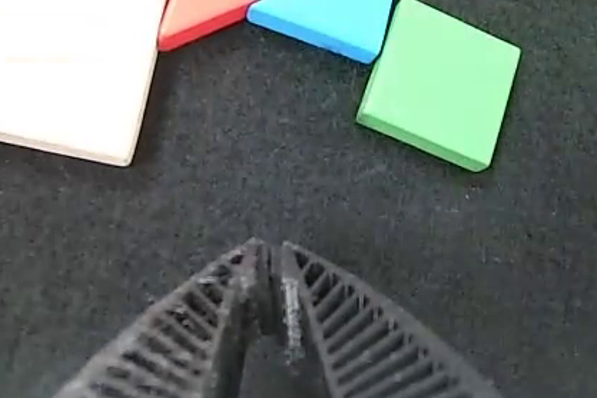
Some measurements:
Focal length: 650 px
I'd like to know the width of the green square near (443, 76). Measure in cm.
approximately 3.6 cm
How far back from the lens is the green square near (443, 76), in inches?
approximately 6.6 in
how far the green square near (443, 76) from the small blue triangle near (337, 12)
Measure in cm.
approximately 3.2 cm
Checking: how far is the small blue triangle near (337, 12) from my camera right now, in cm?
approximately 16.6 cm
